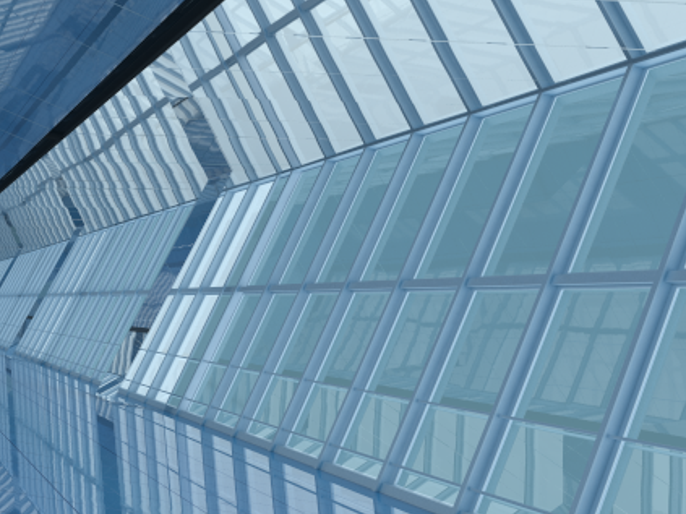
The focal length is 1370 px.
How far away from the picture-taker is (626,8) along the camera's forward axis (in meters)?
11.2

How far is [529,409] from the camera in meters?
35.2

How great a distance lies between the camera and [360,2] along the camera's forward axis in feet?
35.0

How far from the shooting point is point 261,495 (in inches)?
464

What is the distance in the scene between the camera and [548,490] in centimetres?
3547

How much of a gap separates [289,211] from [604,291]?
30.8ft

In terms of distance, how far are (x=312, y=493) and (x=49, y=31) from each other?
16.2 feet

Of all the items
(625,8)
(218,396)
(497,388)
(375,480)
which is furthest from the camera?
(497,388)

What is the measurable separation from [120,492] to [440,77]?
6.40 m

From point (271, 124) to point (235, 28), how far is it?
6.80m

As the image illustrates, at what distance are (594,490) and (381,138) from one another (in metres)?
9.86

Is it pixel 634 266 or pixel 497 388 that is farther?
pixel 634 266

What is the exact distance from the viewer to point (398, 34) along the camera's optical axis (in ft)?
39.8

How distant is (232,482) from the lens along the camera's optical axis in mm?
12501

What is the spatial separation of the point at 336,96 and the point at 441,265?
780 inches

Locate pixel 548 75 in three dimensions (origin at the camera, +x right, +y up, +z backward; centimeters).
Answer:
(218, 191, -1461)

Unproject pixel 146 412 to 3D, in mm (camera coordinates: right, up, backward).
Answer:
(-3161, -2381, -23117)

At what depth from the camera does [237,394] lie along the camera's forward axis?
3725 cm

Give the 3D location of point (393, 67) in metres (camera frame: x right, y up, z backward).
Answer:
(0.52, 1.90, -13.90)

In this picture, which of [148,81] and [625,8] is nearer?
[625,8]

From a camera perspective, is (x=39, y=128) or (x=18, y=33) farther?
(x=39, y=128)

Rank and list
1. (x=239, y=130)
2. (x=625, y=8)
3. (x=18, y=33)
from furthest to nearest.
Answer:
(x=239, y=130)
(x=18, y=33)
(x=625, y=8)

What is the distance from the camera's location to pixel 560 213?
37700 millimetres
